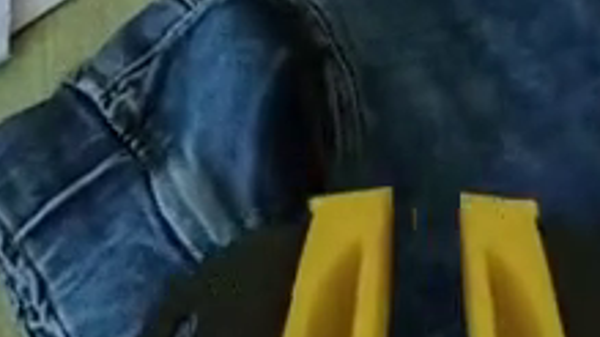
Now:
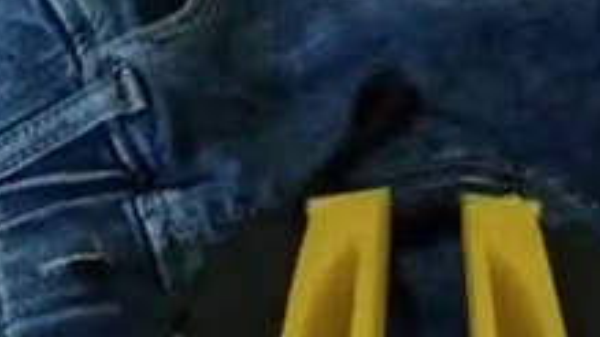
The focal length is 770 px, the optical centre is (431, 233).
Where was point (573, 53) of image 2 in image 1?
out of view
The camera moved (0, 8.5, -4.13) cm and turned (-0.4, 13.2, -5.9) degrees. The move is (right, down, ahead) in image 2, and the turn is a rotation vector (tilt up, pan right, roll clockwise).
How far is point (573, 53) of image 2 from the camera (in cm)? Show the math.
Same point in image 1: out of view, so can't triangulate
Depth ≈ 38.2 cm
